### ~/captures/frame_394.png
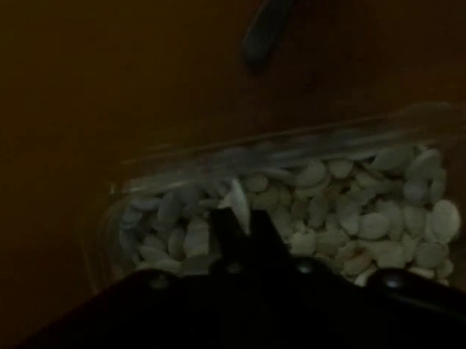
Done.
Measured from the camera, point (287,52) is 0.265 m away.
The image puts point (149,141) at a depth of 0.275 m.
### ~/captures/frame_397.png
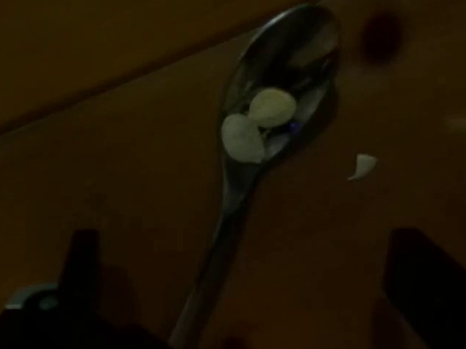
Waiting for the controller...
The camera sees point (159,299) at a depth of 0.183 m.
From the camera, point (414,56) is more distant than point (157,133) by 0.035 m.
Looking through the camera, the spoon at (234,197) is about 0.187 m away.
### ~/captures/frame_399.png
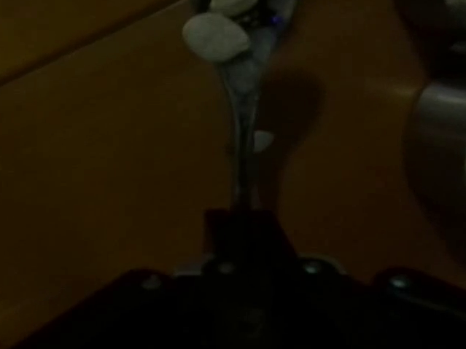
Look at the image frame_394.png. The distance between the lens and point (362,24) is 0.264 m.
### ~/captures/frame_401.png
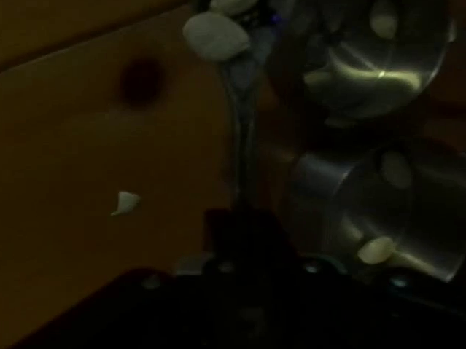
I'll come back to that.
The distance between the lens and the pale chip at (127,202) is 0.202 m.
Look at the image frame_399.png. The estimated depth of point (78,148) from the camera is 0.187 m.
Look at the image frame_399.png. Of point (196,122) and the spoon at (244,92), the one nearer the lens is the spoon at (244,92).
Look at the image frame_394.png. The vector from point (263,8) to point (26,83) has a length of 0.120 m.
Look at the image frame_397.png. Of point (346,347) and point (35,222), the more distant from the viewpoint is point (346,347).
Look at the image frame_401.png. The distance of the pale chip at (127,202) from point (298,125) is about 0.078 m.
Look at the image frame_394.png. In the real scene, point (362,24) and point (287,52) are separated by 0.036 m, point to point.
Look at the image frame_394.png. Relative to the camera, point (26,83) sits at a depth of 0.255 m.
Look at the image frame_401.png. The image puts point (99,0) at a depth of 0.182 m.
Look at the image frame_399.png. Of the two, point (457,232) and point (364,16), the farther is point (457,232).
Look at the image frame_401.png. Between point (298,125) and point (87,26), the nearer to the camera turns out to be point (87,26).
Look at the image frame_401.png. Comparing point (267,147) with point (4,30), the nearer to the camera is point (4,30).
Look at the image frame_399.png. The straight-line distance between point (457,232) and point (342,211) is 0.063 m.
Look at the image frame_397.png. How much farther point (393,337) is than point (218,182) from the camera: 0.042 m.
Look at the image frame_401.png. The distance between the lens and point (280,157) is 0.228 m.
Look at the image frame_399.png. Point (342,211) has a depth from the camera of 0.239 m.
